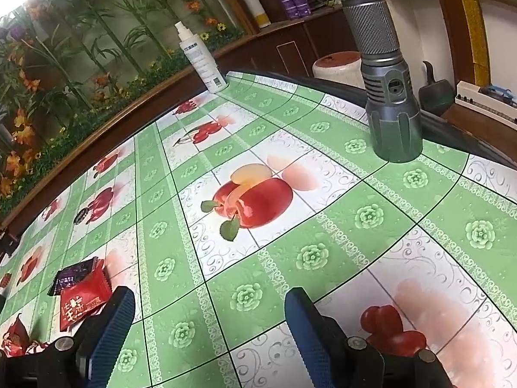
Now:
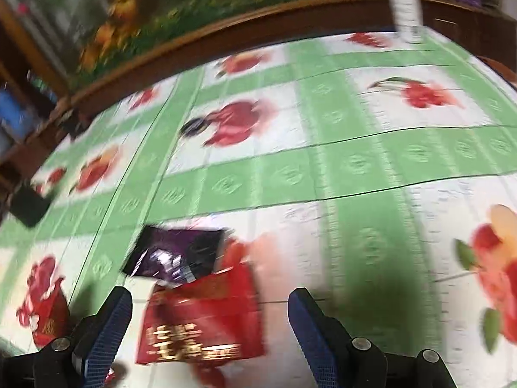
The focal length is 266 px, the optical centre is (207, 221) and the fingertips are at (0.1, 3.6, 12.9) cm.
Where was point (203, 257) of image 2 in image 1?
[84, 272]
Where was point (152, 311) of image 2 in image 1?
[61, 300]
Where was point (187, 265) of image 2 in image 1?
[77, 278]
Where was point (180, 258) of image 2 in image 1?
[73, 277]
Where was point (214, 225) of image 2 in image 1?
[90, 258]
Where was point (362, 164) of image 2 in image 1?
[159, 194]
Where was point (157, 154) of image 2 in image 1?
[63, 240]
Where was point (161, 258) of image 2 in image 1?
[64, 280]
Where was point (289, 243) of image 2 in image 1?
[121, 249]
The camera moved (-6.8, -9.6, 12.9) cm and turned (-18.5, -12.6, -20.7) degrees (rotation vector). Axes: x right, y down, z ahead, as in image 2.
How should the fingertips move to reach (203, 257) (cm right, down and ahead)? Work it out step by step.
In image 1: (84, 272)
Lens distortion: large, but it has little effect on this depth
With the camera's turn undone = (84, 272) rotated by (18.5, 12.6, 20.7) degrees = (153, 152)
Parallax in y = 152 - 257 = -105 px
Pixels from centre = 152 - 221 = -69 px
Depth = (focal length * move down - pixels from centre * move ahead) / parallax = (266 * (-9.6) - (-69) * 12.9) / (-105) = (-2553.6 - (-890.1)) / (-105) = -1663.5 / (-105) = 15.8 cm
Right of the camera = (x - centre x) * depth / focal length = (203 - 207) * 15.8 / 266 = -0.2 cm
Down from the camera = (y - centre y) * depth / focal length = (257 - 221) * 15.8 / 266 = 2.1 cm
Offset = (right, down, depth) - fingertips = (-0.2, 2.1, 15.8) - (0.1, 3.6, 12.9) = (-0.3, -1.5, 2.9) cm
Between the fingers? no
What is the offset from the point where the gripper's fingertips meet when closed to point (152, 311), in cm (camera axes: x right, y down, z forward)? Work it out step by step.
In image 1: (61, 300)
Lens distortion: large, but it has little effect on this depth
With the camera's turn undone = (61, 300) rotated by (18.5, 12.6, 20.7) degrees = (129, 170)
Parallax in y = 170 - 311 = -141 px
Pixels from centre = 170 - 221 = -51 px
Depth = (focal length * move down - pixels from centre * move ahead) / parallax = (266 * (-9.6) - (-51) * 12.9) / (-141) = (-2553.6 - (-657.9)) / (-141) = -1895.7 / (-141) = 13.4 cm
Right of the camera ≈ -3.0 cm
Down from the camera ≈ 4.8 cm
Offset = (right, down, depth) - fingertips = (-3.0, 4.8, 13.4) - (0.1, 3.6, 12.9) = (-3.1, 1.2, 0.5) cm
Between the fingers? maybe
